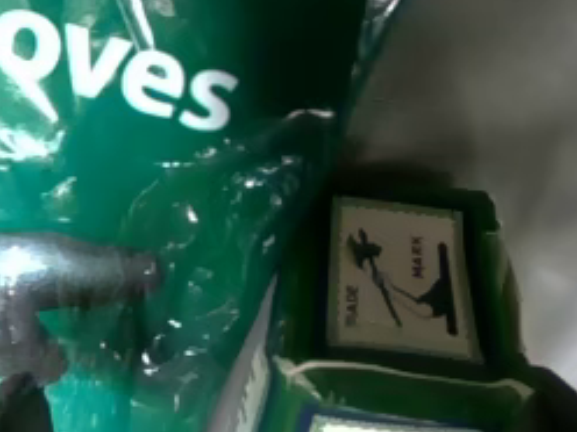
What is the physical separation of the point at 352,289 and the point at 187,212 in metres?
0.024

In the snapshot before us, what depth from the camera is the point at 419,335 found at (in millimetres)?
84

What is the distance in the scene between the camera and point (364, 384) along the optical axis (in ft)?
0.261

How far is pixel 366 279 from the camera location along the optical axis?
3.47 inches

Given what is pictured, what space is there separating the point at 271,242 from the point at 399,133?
26mm

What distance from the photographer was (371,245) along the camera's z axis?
0.092 m

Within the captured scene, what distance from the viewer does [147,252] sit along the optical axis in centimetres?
9.9

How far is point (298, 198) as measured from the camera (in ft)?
0.309

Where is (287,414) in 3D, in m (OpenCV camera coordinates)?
(0.000, 0.021, 0.081)

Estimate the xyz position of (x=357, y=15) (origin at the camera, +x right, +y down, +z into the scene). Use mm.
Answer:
(8, -23, 85)

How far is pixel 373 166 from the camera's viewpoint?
0.364 feet

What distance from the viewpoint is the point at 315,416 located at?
8.0cm

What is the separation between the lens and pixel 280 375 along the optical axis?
81 millimetres

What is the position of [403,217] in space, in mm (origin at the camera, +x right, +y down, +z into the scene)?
(15, 0, 96)
